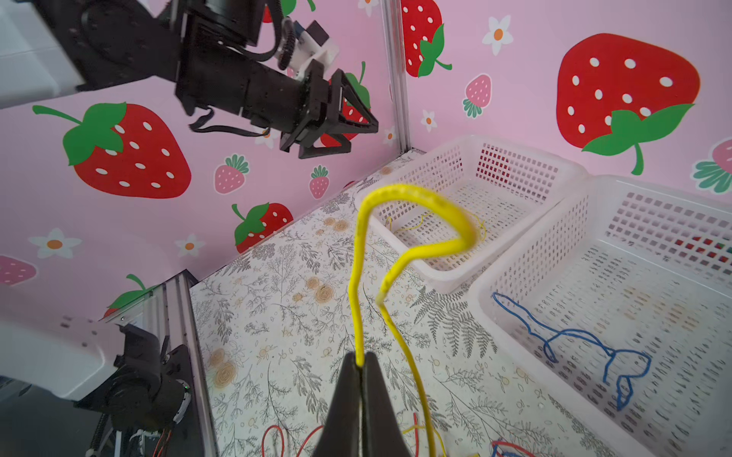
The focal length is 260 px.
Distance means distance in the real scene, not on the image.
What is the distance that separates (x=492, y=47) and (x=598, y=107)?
0.22 m

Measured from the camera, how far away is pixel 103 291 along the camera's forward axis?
556 millimetres

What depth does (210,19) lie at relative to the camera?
0.23 metres

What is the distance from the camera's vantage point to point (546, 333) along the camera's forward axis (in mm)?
364

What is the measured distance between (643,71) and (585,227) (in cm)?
22.7

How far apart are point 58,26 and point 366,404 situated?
0.956 feet

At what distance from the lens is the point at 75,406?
28.1 centimetres

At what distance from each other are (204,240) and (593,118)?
0.84m

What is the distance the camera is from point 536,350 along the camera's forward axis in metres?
0.35

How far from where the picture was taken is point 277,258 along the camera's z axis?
599 millimetres

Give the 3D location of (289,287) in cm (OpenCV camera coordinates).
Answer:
(-14.9, 12.7, 53.1)

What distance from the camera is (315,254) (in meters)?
0.58

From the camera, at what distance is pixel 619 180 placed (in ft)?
1.32

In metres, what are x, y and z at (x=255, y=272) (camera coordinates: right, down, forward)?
(-0.242, 0.107, 0.583)

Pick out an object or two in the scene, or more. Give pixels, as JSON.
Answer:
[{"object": "yellow cable", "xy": [412, 192]}]

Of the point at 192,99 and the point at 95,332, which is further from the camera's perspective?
the point at 95,332

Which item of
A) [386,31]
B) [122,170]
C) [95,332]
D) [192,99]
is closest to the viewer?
[192,99]

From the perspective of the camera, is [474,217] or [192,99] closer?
[192,99]
